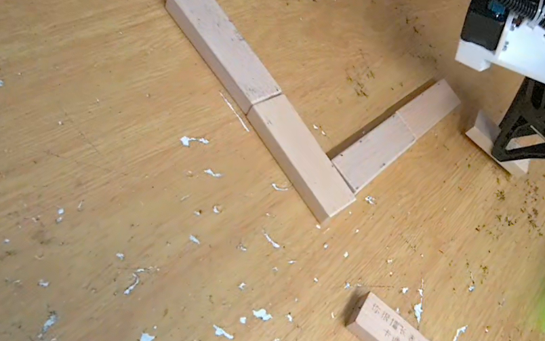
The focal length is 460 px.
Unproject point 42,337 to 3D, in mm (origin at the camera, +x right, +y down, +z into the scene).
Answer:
(-101, 74, 242)

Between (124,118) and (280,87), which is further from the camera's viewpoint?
(280,87)

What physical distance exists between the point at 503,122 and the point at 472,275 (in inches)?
5.79

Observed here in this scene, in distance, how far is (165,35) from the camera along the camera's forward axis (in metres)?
0.35

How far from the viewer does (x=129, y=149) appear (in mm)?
300

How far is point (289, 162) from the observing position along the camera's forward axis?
32.4 centimetres

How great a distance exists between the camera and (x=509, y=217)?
16.02 inches

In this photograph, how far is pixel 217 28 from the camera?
35.0cm

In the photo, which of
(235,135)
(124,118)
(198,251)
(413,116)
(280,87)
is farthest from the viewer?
(413,116)

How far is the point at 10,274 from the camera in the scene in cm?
25.1

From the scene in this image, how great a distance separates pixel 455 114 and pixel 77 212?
1.113ft

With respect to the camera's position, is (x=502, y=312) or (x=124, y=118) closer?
(x=124, y=118)

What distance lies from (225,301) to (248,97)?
0.429 feet

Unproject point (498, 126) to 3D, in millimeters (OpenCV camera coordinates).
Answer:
(236, -45, 440)

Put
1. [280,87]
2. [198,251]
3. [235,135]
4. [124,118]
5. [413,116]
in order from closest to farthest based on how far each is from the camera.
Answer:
[198,251] < [124,118] < [235,135] < [280,87] < [413,116]

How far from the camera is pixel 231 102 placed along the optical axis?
0.34m

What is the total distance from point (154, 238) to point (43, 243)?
0.05m

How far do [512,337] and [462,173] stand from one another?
0.15 meters

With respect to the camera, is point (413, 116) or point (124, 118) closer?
point (124, 118)

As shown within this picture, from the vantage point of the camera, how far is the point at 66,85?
1.004 feet

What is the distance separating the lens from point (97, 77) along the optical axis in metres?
0.32

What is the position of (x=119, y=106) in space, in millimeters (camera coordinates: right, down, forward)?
(-85, -34, 312)
